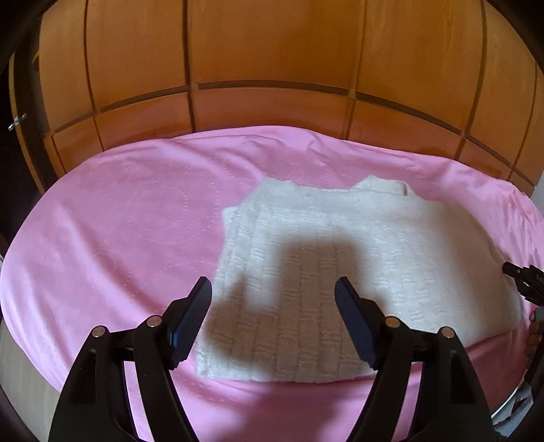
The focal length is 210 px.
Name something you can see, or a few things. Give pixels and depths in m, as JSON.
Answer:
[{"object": "pink bedsheet", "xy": [112, 238], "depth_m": 0.246}, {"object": "small ribbed sweater", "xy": [316, 258], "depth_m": 0.202}, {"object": "wooden wardrobe", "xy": [272, 51], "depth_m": 0.322}]

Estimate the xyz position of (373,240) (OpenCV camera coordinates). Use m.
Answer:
(0.112, 0.018, 0.208)

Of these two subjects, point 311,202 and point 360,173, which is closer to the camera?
point 311,202

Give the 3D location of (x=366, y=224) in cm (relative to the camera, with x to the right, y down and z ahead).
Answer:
(11.0, 0.1, 22.5)

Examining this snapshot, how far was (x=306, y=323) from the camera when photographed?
161mm

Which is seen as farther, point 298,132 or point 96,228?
point 298,132

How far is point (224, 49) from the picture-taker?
31.9cm

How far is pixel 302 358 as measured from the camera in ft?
0.46

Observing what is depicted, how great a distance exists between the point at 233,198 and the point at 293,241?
124mm

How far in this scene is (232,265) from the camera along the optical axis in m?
0.20

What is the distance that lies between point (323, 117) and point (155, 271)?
449 mm

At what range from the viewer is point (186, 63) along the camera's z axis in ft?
1.12

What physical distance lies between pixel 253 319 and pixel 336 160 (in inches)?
13.58

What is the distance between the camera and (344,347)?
144mm

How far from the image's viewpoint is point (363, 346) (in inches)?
2.72

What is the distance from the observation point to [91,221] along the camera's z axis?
267 millimetres

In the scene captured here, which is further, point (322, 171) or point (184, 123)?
point (184, 123)

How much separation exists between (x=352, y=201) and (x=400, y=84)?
0.35 m
